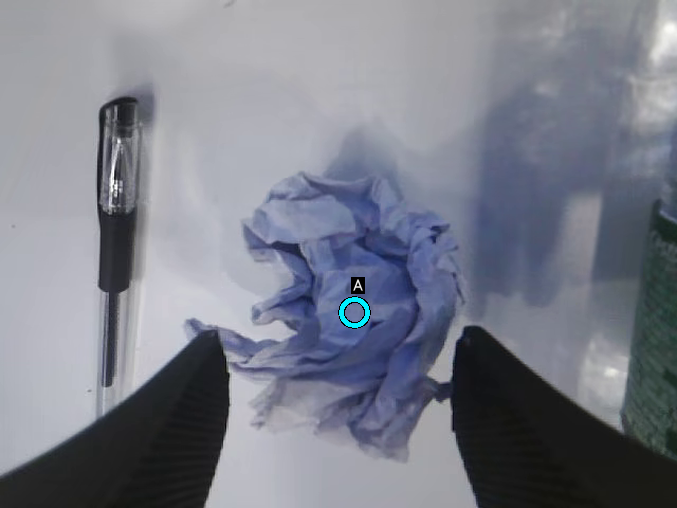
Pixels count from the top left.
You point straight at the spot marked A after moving 0.004 m to the right and 0.010 m up.
